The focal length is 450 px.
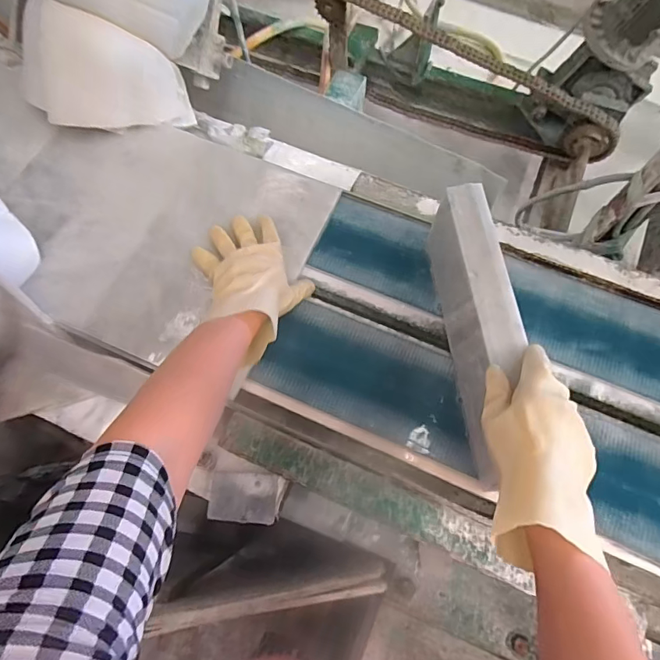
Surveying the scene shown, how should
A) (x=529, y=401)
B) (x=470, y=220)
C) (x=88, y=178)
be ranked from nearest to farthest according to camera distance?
(x=529, y=401)
(x=470, y=220)
(x=88, y=178)

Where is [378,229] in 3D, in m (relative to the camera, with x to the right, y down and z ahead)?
(0.063, -0.132, 0.585)

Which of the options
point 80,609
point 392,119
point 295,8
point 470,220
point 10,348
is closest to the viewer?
point 80,609

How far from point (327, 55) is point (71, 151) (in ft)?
3.352

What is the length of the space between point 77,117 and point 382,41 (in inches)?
62.34

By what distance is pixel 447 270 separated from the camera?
0.523 m

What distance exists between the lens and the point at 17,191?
1.940ft

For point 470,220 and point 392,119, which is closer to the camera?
point 470,220

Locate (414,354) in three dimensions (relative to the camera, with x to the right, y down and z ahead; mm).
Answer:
(97, 28, 515)

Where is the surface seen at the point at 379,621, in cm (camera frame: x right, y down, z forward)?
(8.2, 48.2, 74.2)

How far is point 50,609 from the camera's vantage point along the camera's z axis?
18.3cm

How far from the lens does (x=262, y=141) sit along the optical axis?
2.229 feet

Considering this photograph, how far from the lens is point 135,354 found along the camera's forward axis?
1.647ft

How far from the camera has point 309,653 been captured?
991 mm

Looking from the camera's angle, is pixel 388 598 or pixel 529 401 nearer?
pixel 529 401

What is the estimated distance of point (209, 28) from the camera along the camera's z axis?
2.186 feet

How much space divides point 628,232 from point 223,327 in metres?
0.522

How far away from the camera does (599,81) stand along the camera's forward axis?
4.067ft

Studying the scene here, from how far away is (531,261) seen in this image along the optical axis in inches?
21.98

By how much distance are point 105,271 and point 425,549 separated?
24.99 inches

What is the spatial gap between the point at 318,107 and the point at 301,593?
706 mm

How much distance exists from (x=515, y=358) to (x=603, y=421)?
17.0cm

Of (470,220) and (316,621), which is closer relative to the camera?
(470,220)
